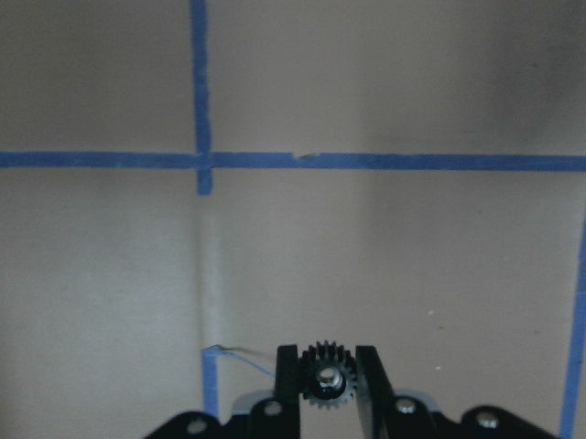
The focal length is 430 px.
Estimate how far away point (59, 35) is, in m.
0.247
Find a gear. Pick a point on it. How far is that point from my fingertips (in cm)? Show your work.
Where the fingertips would meet: at (326, 372), depth ≈ 16.0 cm
Gear: at (328, 366), depth ≈ 14.6 cm
Ahead = object depth - fingertip depth = 14.6 - 16.0 = -1.4 cm
Right of the fingertips ≈ 0.0 cm
Down from the fingertips ≈ -0.7 cm
Total distance = √(ahead² + right² + down²) = √((-1.4)² + 0.0² + (-0.7)²) = 1.6 cm
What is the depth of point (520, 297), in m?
0.275
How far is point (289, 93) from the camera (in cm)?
25.3
